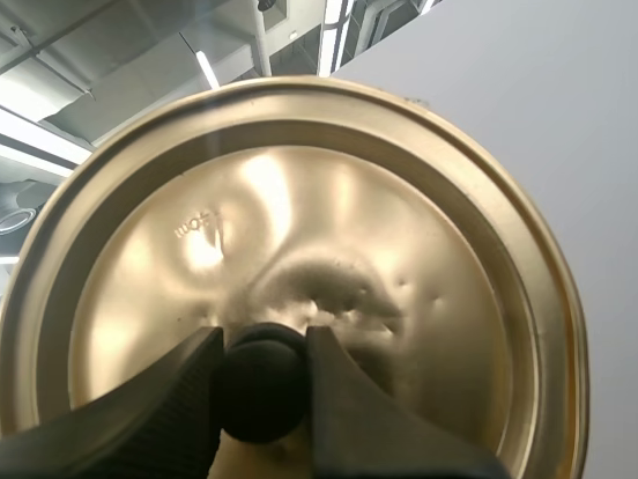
The camera is separated from the surface at (103, 119) by 6.6 feet.
Relative to the surface at (520, 135), the surface at (365, 37) is further back by 7.2 feet.
Seen from the camera, the surface at (74, 2) lies further off than the surface at (622, 82) by about 3.1 feet.
The offset in depth of the surface at (265, 32) relative to the surface at (522, 162) is 5.2 feet.
